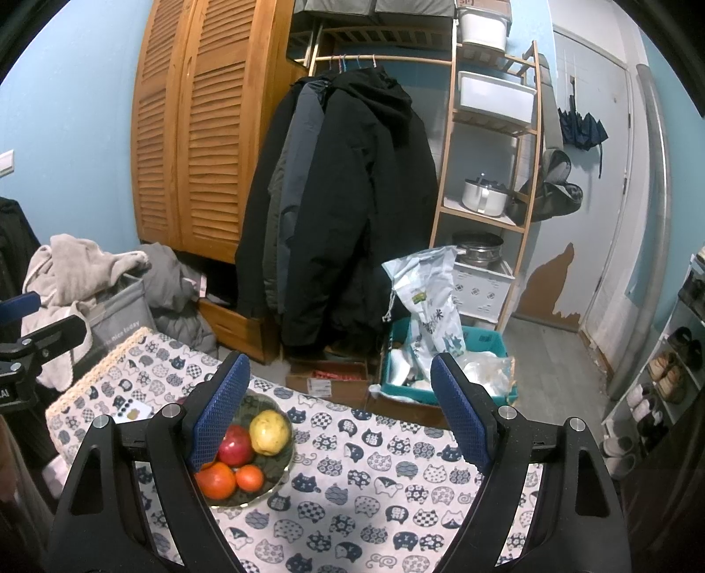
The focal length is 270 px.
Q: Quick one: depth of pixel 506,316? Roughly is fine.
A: Depth: 1.07 meters.
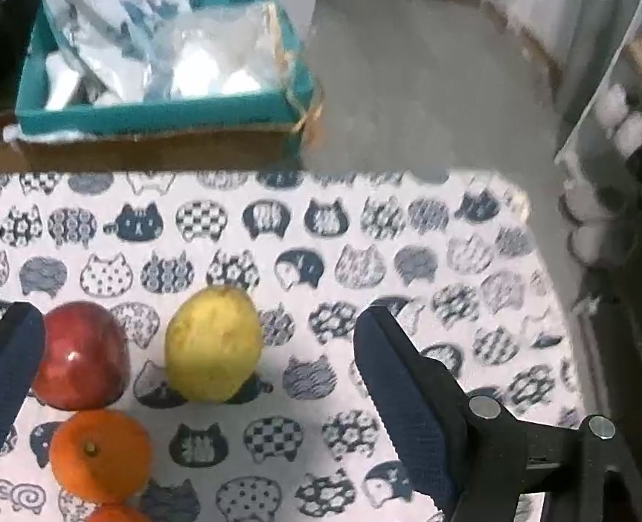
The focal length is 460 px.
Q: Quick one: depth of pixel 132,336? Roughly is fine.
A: Depth: 0.31 meters.
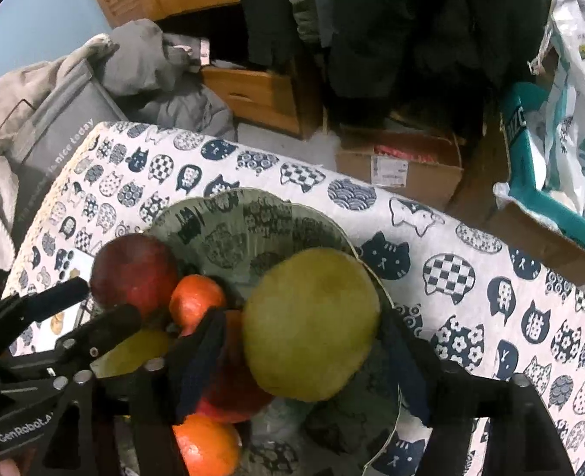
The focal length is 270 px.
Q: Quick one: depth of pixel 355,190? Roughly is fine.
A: Depth: 0.21 meters.
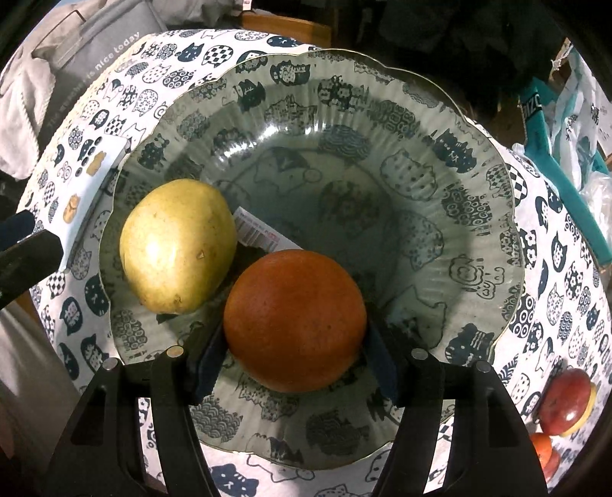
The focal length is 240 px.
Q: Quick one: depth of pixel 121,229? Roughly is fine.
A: Depth: 0.13 meters.
